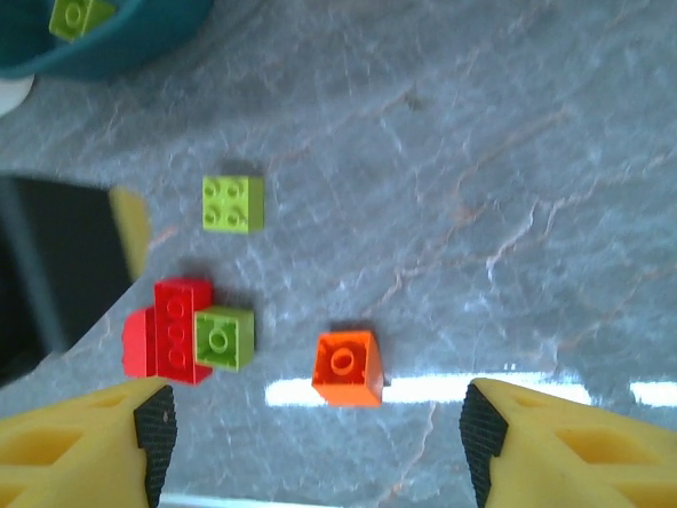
1. Which is nearer to the fingers' tips: the orange brick at [348, 370] or the teal bin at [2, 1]?
Options: the teal bin | the orange brick
the orange brick
2. Relative to the TCP, is the single-stud green brick at [223, 330] off to the right?
Options: No | Yes
No
3. If the hand keeps moving straight where it points, how far until the fingertips are level with the single-stud green brick at [223, 330]?
Options: 0.766 m | 0.147 m | 0.442 m | 0.255 m
0.147 m
